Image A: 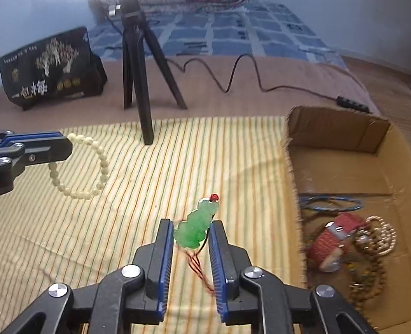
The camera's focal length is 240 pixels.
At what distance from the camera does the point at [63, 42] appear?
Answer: approximately 34.3cm
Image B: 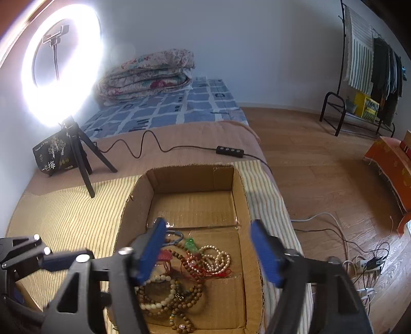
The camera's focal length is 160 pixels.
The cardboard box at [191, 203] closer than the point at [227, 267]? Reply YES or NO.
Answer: NO
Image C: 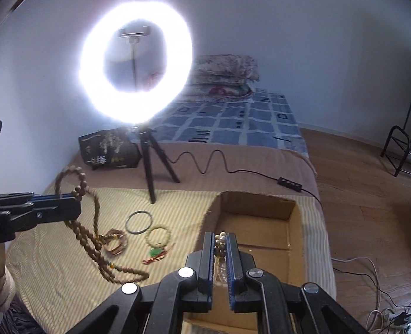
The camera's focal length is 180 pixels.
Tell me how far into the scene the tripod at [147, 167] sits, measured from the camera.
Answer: approximately 42.7cm
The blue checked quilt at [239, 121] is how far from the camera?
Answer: approximately 87.6cm
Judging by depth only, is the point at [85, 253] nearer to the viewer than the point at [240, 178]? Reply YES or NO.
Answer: YES
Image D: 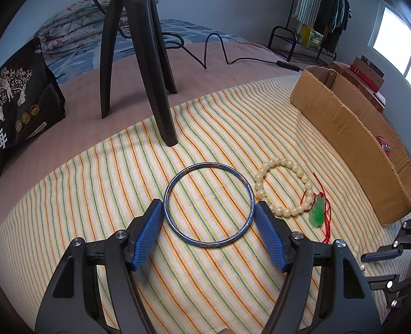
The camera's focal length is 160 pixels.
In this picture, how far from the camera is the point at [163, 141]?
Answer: approximately 15.3cm
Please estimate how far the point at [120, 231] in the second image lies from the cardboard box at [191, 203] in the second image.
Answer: approximately 13.3cm
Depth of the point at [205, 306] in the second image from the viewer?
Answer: approximately 15.8cm
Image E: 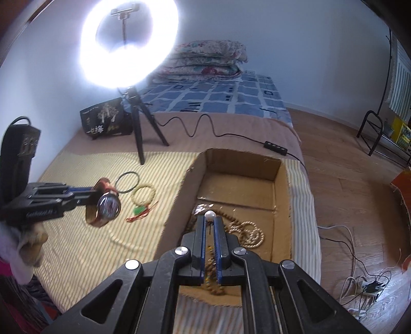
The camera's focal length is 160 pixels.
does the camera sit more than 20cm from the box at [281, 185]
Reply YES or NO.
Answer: YES
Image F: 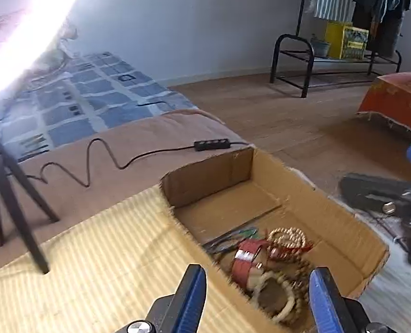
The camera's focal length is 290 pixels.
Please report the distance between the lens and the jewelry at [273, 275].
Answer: approximately 30.6cm
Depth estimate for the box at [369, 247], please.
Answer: approximately 29.9cm
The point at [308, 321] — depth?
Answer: approximately 26.2cm
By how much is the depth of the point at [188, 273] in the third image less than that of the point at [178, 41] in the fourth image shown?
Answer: 31.9cm
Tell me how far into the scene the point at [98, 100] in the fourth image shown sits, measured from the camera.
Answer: approximately 19.0cm
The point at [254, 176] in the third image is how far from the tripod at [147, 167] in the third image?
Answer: approximately 28.7cm
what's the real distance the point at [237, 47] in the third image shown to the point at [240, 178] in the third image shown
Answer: approximately 134.4cm
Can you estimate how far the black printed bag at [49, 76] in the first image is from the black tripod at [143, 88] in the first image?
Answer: approximately 24.1cm
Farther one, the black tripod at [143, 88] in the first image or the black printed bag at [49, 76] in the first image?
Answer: the black printed bag
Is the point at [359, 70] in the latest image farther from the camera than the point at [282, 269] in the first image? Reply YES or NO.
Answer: YES
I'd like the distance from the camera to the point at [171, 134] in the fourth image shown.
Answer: approximately 14.7cm
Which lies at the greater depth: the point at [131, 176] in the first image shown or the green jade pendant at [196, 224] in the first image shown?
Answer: the point at [131, 176] in the first image shown
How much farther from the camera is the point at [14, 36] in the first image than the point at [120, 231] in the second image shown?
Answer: 30.4cm
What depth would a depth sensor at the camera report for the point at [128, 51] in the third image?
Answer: approximately 91.7cm
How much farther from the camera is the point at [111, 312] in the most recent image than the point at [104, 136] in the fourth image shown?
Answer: 12.5cm
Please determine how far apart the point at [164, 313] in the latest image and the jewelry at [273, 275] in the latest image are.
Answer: approximately 24.7cm
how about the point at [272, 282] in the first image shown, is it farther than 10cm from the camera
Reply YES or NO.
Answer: NO
